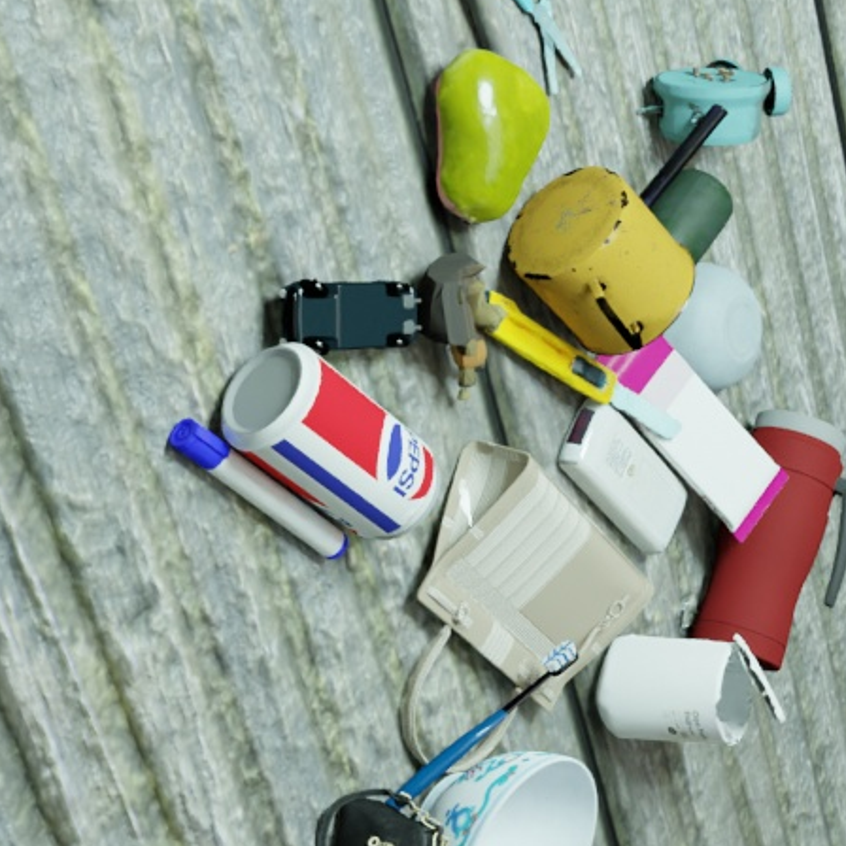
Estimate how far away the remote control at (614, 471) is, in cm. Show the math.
Opposite edges: (572, 423), (676, 530)
Actual size parallel to the image plane ~ 11.1 cm
Apparent size = sqrt((676 - 572)**2 + (530 - 423)**2) = 149 px
Focal length ~ 1730 px
Depth = focal length * actual size / apparent size = 1730 * 11.1 / 149 = 128.9 cm
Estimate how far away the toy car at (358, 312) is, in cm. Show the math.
Opposite edges: (280, 317), (419, 317)
Actual size parallel to the image plane ~ 8.5 cm
Apparent size = 419 - 280 = 139 px
Depth = focal length * actual size / apparent size = 1730 * 8.5 / 139 = 105.8 cm
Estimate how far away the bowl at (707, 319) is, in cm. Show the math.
Opposite edges: (744, 277), (697, 374)
Actual size parallel to the image plane ~ 8.5 cm
Apparent size = sqrt((744 - 697)**2 + (374 - 277)**2) = 108 px
Depth = focal length * actual size / apparent size = 1730 * 8.5 / 108 = 136.2 cm
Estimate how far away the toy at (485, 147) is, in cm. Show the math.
Opposite edges: (483, 49), (483, 223)
Actual size parallel to the image plane ~ 11.4 cm
Apparent size = 223 - 49 = 174 px
Depth = focal length * actual size / apparent size = 1730 * 11.4 / 174 = 113.3 cm
